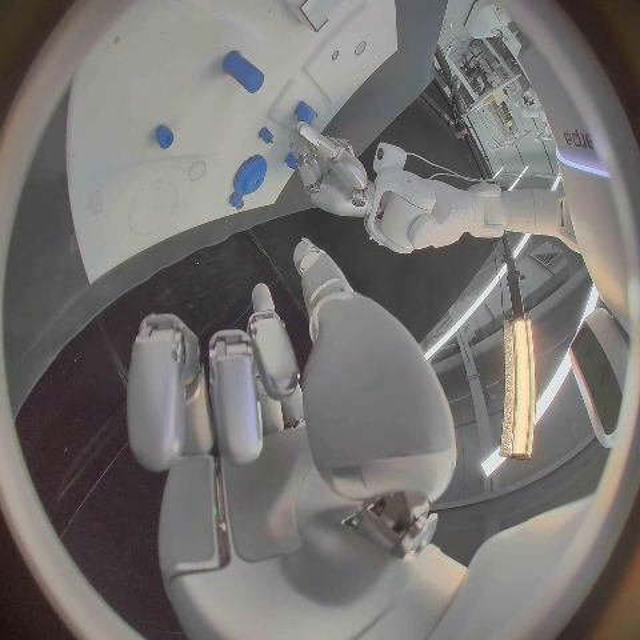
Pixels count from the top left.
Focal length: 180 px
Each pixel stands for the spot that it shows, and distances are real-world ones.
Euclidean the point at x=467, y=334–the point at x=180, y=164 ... 319.0 centimeters.
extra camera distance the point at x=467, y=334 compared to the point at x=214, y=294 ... 136.3 centimeters.
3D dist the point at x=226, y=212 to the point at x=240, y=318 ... 60.9 centimeters.
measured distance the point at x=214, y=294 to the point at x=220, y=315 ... 9.0 centimeters.
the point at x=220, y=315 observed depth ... 77.1 centimeters.
